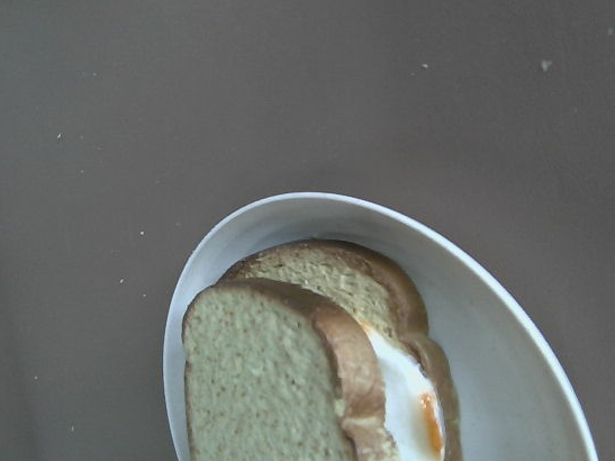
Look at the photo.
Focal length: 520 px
Prompt: Compare the spot at pixel (181,102) with the spot at pixel (463,8): which one is closer to the camera? Return JSON.
Response: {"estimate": "spot at pixel (463,8)"}

Prompt: Compare the white-and-orange egg at (408,388) with the spot at pixel (11,111): which one is closer to the camera? Return JSON.
Response: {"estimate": "white-and-orange egg at (408,388)"}

Prompt: Compare the spot at pixel (295,55) with the spot at pixel (15,104): which one is closer to the camera? Return JSON.
Response: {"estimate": "spot at pixel (295,55)"}

Prompt: Compare the spot at pixel (271,387) with the spot at pixel (287,73): which one is closer to the camera? Return JSON.
Response: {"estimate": "spot at pixel (271,387)"}

Prompt: Work out how far the white-and-orange egg at (408,388) is from the spot at pixel (271,387). Answer in inches. Roughly is fine. Return JSON.
Response: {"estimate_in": 2}

Prompt: I'd like to know the distance between the spot at pixel (295,55) and the spot at pixel (181,102). Answer in inches. Roughly is fine. Return JSON.
Response: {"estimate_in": 3}

